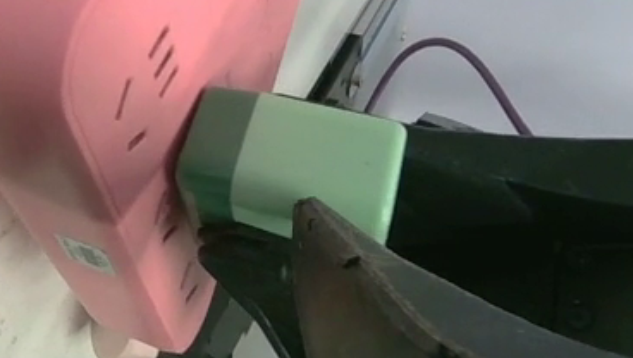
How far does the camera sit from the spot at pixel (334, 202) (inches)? 6 inches
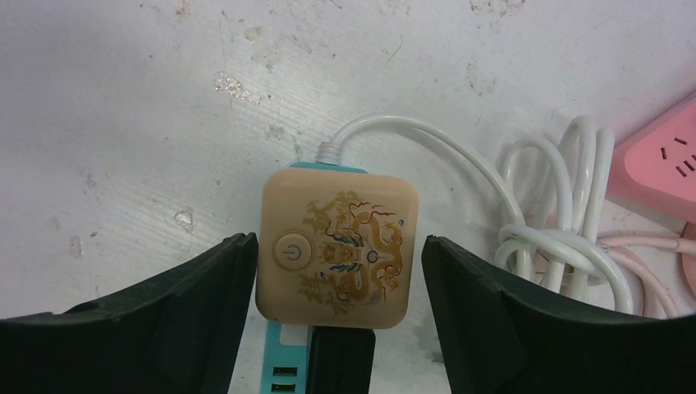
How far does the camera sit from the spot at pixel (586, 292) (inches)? 7 inches
